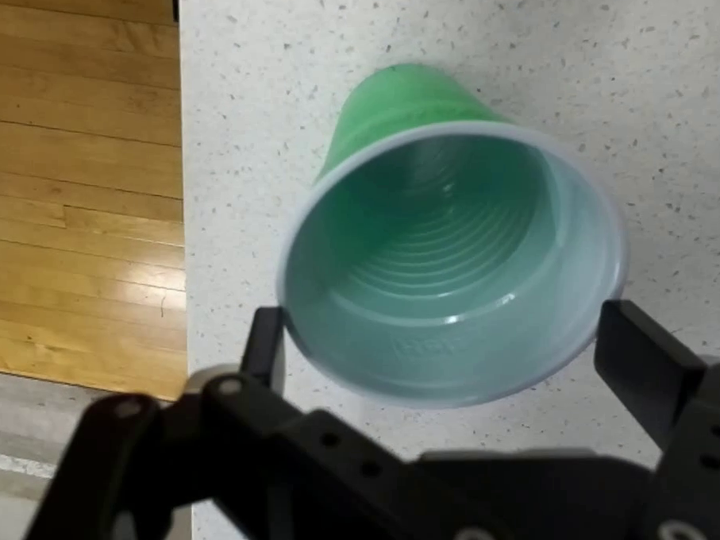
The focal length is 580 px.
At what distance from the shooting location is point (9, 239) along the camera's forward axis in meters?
1.234

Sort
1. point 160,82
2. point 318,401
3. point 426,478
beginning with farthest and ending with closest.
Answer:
point 160,82
point 318,401
point 426,478

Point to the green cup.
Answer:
(406, 100)

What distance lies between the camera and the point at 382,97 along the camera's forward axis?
0.185 meters

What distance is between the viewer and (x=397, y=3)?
0.749 feet

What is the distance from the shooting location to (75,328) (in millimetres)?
1326

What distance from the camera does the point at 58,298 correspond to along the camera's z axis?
1.291m

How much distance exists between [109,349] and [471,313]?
132.9 centimetres

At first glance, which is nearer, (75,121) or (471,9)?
(471,9)

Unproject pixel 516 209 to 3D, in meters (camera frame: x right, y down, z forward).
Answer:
(0.052, -0.020, 0.198)

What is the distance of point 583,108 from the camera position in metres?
0.240

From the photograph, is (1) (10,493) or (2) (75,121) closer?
(2) (75,121)

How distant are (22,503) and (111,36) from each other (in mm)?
1328

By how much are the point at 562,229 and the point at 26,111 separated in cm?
120.7

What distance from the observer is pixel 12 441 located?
1501 millimetres

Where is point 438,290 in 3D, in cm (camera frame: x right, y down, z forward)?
(2.6, 0.7, 19.4)

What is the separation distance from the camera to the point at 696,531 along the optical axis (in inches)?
2.85

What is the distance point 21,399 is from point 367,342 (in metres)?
1.547
